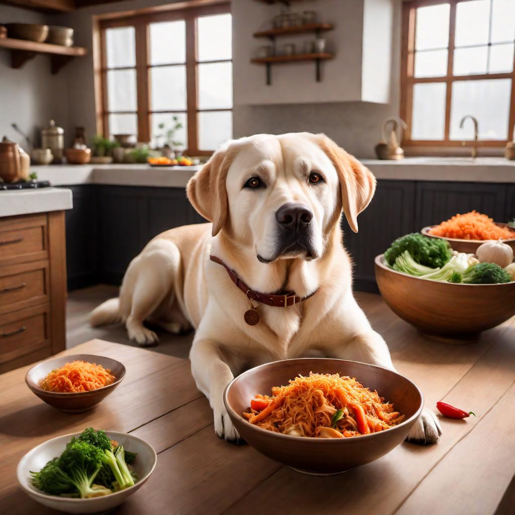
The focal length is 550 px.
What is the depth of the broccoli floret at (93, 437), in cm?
86.9
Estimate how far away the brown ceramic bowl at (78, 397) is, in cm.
112.6
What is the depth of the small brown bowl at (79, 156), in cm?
536.3
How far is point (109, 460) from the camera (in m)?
0.820
